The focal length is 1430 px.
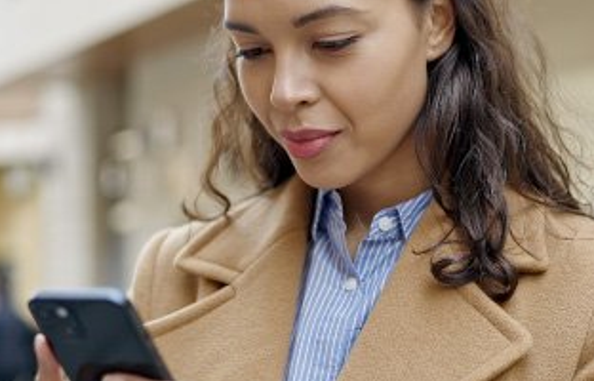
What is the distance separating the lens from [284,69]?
1670 mm

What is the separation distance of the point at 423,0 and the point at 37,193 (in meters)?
21.6

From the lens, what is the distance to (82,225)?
1577 centimetres

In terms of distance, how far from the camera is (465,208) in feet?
5.85

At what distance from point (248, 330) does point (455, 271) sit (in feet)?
0.95

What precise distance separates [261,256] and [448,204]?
0.90 ft

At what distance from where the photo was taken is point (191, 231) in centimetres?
206

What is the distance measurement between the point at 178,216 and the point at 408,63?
11257 millimetres

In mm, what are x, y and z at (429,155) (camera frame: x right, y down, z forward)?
(169, -45, 1821)

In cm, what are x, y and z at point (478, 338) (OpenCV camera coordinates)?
(22, 18, 171)

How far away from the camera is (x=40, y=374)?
1.49 metres

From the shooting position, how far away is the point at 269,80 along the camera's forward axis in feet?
5.63

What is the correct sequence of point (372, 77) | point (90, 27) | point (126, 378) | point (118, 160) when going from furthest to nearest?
point (118, 160), point (90, 27), point (372, 77), point (126, 378)

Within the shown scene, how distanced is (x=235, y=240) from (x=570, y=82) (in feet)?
21.3

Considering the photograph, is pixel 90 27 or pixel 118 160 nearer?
pixel 90 27

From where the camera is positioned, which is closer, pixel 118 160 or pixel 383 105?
pixel 383 105

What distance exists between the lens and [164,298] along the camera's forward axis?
201 centimetres

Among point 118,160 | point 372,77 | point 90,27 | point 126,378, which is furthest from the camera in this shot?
point 118,160

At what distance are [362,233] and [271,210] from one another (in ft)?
0.56

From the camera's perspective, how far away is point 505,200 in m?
1.78

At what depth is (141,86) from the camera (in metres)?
14.6

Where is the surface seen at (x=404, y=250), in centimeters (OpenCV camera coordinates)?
(14, 8, 182)

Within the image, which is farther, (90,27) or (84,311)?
(90,27)
